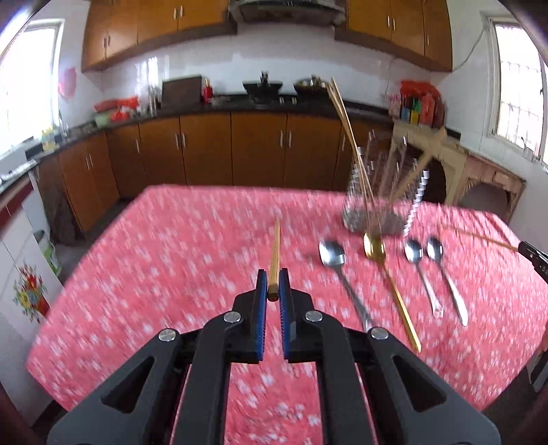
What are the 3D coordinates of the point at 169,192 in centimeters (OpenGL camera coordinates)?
(-23.7, 6.8, -43.6)

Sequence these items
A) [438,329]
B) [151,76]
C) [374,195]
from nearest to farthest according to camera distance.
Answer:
[438,329], [374,195], [151,76]

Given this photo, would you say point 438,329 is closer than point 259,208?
Yes

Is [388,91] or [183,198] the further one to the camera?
[388,91]

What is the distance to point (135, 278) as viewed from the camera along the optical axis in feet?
0.782

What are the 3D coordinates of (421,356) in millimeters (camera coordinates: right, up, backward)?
(166, -151, -158)

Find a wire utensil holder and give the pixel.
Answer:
(383, 192)

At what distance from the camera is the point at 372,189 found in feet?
1.036

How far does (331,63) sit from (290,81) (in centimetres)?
41.8

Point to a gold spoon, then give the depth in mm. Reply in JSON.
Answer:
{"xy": [386, 274], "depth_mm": 266}

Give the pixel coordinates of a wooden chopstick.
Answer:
(274, 253)

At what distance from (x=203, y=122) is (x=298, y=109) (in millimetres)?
639

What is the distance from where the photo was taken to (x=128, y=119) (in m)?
1.288

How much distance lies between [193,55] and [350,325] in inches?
85.53

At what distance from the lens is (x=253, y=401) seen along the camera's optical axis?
13.5 centimetres

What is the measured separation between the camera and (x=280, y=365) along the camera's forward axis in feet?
0.550

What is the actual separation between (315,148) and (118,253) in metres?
1.345

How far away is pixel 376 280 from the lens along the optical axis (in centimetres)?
25.9

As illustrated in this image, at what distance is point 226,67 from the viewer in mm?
1468

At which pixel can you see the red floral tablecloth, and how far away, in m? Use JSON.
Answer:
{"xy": [171, 274], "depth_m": 0.253}

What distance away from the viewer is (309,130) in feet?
4.258
